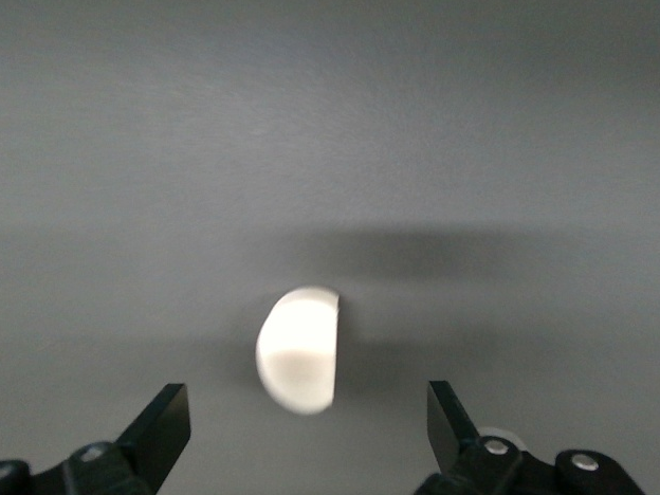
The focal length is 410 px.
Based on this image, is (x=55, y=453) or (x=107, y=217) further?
(x=55, y=453)

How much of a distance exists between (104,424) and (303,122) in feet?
0.781

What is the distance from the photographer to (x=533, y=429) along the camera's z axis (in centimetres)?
27.0

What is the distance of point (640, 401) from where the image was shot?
0.870 feet

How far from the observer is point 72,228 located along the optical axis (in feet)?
0.829

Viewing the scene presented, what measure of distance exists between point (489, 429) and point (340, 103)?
23.1 cm

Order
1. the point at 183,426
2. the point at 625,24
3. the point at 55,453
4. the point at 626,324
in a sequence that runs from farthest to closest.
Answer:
the point at 55,453, the point at 626,324, the point at 625,24, the point at 183,426

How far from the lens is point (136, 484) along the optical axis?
8.8 centimetres

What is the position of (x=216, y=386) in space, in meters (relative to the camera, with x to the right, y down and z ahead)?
(-0.075, 0.091, 0.268)

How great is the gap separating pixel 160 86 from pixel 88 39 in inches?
1.84

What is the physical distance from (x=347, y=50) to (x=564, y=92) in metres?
0.128

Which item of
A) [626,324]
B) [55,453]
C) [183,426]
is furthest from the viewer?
[55,453]

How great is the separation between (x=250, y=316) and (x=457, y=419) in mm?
166

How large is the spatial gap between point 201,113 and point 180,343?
143 millimetres

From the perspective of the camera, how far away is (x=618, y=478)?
9.0 cm

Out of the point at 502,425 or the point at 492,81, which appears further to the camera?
the point at 502,425

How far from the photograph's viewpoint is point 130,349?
26.5 centimetres

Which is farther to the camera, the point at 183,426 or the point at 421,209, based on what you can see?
the point at 421,209

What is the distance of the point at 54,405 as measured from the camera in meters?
0.272

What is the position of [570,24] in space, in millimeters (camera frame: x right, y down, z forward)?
(136, -126, 230)

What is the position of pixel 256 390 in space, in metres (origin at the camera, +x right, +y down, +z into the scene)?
(-0.048, 0.094, 0.268)

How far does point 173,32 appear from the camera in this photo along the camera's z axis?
0.766 feet

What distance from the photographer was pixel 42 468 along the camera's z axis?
28.0 cm
